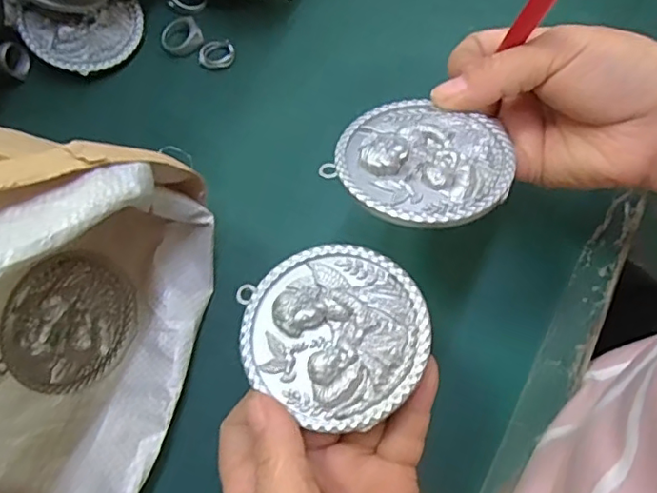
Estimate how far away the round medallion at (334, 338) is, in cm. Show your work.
Opposite edges: (239, 338), (432, 338)
Real size ~ 7.7 cm
Apparent size = 432 - 239 = 193 px
Focal length ~ 580 px
Depth = focal length * real size / apparent size = 580 * 7.7 / 193 = 23.1 cm
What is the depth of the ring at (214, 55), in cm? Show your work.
Opposite edges: (198, 55), (235, 55)
Real size ~ 2.4 cm
Apparent size = 235 - 198 = 37 px
Depth = focal length * real size / apparent size = 580 * 2.4 / 37 = 37.6 cm
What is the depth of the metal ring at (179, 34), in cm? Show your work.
Opposite edges: (160, 37), (203, 37)
Real size ~ 2.8 cm
Apparent size = 203 - 160 = 43 px
Depth = focal length * real size / apparent size = 580 * 2.8 / 43 = 37.8 cm
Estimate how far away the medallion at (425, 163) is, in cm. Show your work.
Opposite edges: (334, 163), (516, 163)
Real size ~ 7.7 cm
Apparent size = 516 - 334 = 182 px
Depth = focal length * real size / apparent size = 580 * 7.7 / 182 = 24.5 cm
